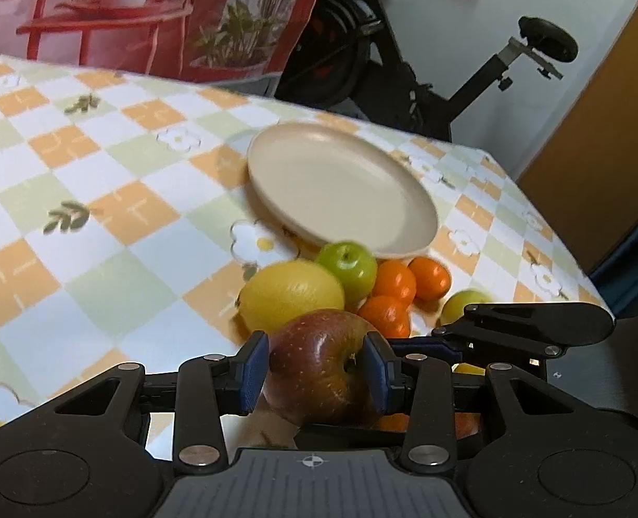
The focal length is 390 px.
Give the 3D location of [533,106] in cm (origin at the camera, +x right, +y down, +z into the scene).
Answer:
(82.4, -57.8, 124.2)

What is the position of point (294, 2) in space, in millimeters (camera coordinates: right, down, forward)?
(-75, -823, 1055)

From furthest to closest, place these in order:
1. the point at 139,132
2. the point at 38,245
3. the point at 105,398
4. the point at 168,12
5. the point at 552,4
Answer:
the point at 552,4, the point at 168,12, the point at 139,132, the point at 38,245, the point at 105,398

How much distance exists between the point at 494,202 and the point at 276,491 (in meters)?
0.562

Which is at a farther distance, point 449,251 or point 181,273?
point 449,251

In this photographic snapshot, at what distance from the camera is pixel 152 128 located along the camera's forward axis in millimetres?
349

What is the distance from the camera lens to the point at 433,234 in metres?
0.357

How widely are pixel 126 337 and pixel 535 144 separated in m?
1.545

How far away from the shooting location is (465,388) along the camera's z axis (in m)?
0.098

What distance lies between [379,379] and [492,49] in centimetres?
151.8

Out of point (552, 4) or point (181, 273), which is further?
point (552, 4)

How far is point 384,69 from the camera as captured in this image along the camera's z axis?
4.042 feet

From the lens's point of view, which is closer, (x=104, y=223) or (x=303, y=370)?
(x=303, y=370)

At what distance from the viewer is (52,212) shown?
0.238m

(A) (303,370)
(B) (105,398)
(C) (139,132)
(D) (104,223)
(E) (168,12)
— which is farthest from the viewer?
(E) (168,12)

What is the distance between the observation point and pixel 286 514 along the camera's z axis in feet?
0.150

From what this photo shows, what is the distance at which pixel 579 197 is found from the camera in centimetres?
80.1

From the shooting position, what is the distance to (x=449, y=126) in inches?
48.29

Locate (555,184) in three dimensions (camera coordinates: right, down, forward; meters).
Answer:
(0.591, -0.182, 0.829)

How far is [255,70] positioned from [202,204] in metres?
1.063

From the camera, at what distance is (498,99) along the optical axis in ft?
4.289

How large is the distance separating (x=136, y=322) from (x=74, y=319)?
40mm

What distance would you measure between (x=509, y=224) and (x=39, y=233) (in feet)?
1.786
